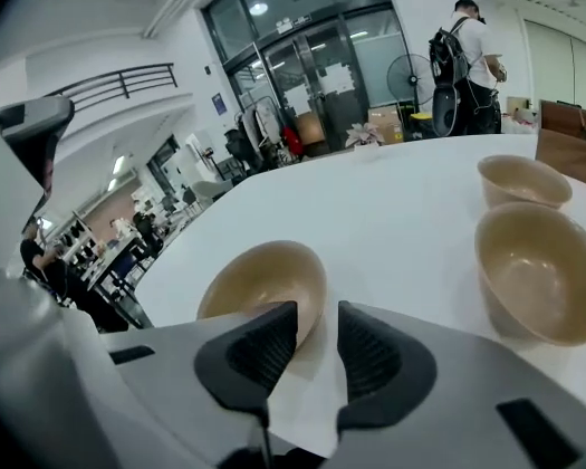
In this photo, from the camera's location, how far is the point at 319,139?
335.5 cm

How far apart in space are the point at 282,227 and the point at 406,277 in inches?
8.94

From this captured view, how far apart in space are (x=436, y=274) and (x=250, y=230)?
33.4 cm

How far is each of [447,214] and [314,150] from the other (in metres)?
3.927

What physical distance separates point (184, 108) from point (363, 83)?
4279 mm

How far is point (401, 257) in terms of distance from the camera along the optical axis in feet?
0.565

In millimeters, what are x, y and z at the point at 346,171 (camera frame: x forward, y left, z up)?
(380, -128, 154)

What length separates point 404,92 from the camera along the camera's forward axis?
195.5 cm

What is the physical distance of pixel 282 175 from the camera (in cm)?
51.5

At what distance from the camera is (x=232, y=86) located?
3.113 metres

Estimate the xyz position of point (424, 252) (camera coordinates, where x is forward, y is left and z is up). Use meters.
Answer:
(0.160, -0.150, -0.024)

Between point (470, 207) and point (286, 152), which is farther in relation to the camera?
point (286, 152)

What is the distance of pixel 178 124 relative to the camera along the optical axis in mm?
4009

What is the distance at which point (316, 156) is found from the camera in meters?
3.681

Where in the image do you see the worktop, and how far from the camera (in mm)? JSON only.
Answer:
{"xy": [404, 210], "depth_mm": 219}

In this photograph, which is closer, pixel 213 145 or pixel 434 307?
pixel 434 307

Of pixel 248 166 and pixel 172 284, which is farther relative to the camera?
pixel 248 166

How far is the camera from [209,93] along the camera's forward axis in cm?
310.6
